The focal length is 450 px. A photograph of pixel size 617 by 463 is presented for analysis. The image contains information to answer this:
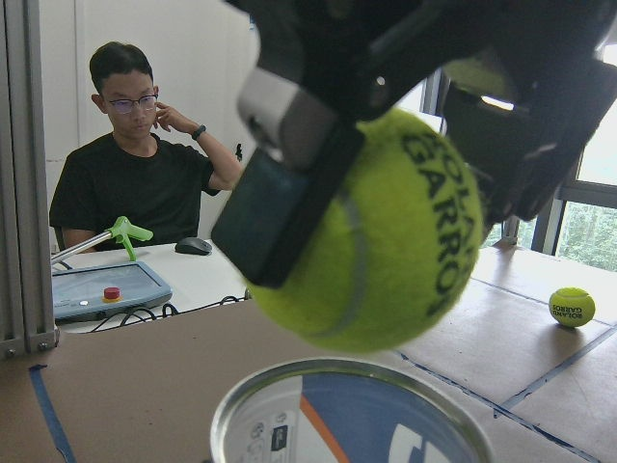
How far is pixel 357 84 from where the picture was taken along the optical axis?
0.353ft

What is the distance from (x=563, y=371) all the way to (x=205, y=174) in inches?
45.64

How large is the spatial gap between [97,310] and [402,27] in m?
0.85

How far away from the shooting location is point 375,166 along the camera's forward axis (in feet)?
0.42

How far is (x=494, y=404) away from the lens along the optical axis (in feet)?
1.67

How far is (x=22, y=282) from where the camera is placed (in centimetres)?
49.6

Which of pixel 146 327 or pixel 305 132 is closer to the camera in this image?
pixel 305 132

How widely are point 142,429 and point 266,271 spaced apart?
371mm

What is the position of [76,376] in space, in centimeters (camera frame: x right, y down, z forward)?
(-25.6, 15.7, 49.4)

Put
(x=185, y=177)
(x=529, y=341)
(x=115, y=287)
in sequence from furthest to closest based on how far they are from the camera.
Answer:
(x=185, y=177) → (x=115, y=287) → (x=529, y=341)

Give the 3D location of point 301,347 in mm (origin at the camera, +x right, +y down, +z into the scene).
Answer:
(-10, 153, 604)

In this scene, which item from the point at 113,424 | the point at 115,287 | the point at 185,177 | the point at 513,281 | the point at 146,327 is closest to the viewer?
the point at 113,424

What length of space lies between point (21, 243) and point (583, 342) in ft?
2.56

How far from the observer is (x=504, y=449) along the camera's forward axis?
43.6 cm

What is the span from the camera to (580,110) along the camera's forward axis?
15.7 centimetres

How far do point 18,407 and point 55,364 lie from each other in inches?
3.20

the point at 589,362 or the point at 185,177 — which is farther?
the point at 185,177

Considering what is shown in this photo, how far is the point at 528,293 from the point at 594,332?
175 mm

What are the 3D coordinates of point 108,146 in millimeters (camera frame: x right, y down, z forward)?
(-567, -249, 1268)

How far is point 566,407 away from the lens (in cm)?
51.4

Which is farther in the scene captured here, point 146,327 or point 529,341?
point 529,341

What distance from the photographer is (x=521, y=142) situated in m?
0.16

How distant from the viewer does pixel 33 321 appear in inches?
20.23
